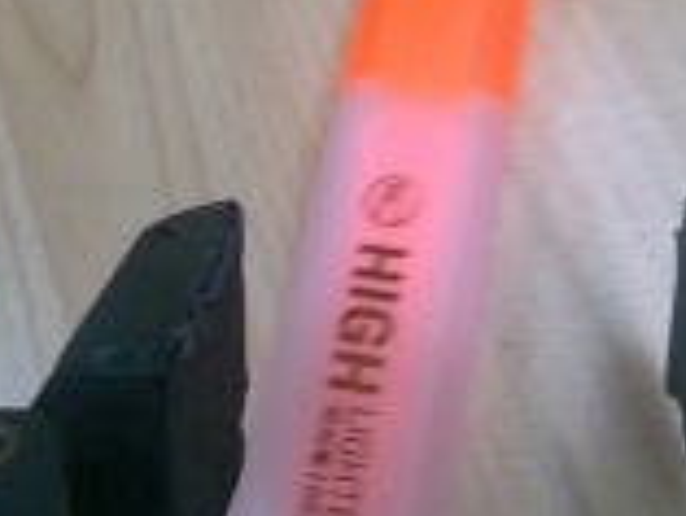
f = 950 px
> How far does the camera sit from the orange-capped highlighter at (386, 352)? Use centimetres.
11.4
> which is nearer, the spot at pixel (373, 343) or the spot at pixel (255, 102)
spot at pixel (373, 343)
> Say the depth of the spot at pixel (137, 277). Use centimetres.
8.3
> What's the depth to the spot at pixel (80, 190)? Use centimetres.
14.3
